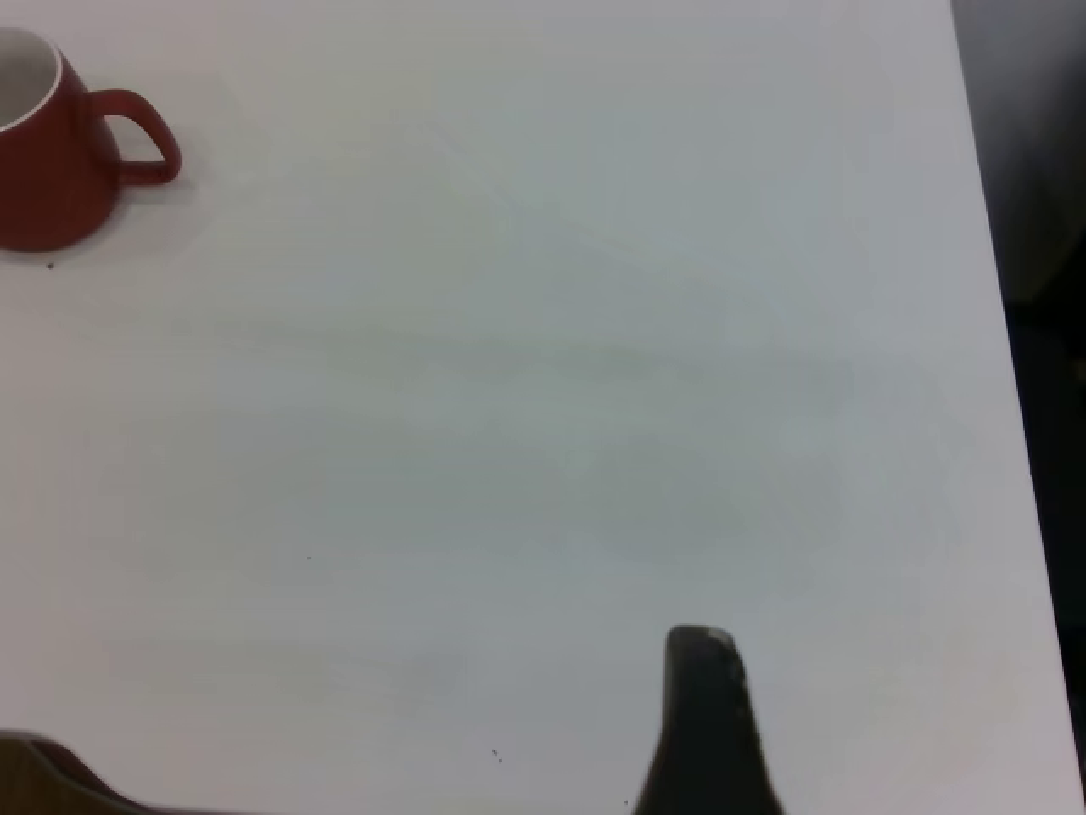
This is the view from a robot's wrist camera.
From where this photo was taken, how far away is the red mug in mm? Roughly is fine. 529
